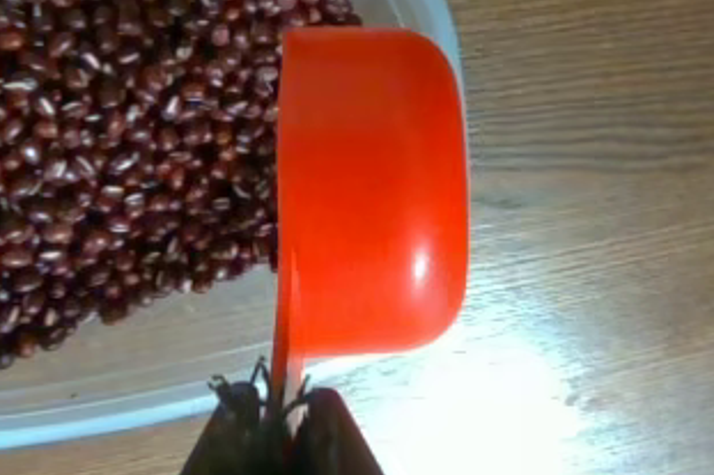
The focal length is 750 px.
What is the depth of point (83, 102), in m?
0.184
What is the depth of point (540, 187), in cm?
27.0
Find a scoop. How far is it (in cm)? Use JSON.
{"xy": [375, 170], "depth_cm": 11.1}
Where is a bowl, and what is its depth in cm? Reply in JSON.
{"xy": [125, 379], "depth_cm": 18.3}
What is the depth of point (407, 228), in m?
0.110
